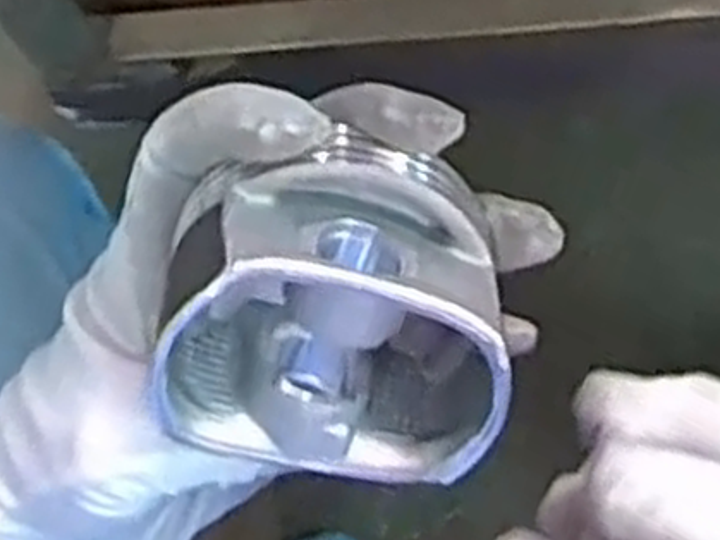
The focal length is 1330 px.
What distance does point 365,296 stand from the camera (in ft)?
0.916

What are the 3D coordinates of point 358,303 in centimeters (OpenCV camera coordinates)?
(0.0, 0.7, 28.0)

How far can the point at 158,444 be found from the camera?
30.5cm

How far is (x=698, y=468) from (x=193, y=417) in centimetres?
11.0

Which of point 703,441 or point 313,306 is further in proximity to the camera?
point 313,306

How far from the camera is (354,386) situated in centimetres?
30.5

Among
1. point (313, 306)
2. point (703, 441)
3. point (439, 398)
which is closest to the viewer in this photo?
point (703, 441)

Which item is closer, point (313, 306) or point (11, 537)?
point (313, 306)

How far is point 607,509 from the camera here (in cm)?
24.6

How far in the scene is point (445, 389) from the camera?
31.7 cm

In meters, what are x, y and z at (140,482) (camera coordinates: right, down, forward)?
(-0.051, 0.049, 0.309)

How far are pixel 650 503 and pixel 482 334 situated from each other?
5.1 centimetres

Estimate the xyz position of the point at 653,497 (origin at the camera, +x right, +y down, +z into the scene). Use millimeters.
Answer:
(54, 41, 245)

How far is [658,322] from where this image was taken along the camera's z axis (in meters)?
1.290

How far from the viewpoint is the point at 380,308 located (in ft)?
0.916

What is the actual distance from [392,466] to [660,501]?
0.247 ft

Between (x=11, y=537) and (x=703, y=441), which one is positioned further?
(x=11, y=537)

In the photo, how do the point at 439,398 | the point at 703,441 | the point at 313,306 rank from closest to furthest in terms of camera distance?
the point at 703,441 → the point at 313,306 → the point at 439,398

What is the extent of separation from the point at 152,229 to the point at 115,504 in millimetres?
65

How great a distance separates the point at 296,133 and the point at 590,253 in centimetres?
107.7

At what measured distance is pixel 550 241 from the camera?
310 millimetres

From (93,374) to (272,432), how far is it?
4.9 cm

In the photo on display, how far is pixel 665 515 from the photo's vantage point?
244mm
